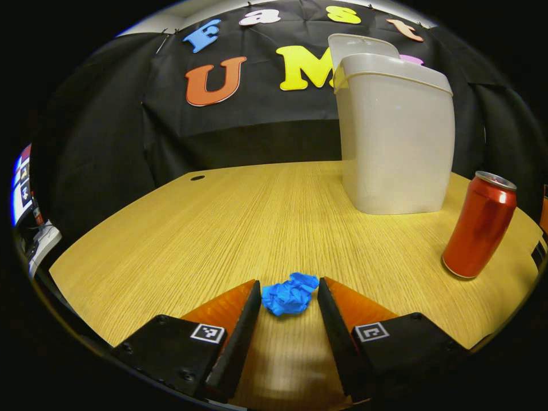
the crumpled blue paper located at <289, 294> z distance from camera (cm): 12.1
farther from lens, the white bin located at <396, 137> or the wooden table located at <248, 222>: wooden table
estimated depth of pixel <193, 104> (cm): 57.1
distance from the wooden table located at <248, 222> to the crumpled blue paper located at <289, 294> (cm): 15.5
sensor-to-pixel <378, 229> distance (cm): 20.7
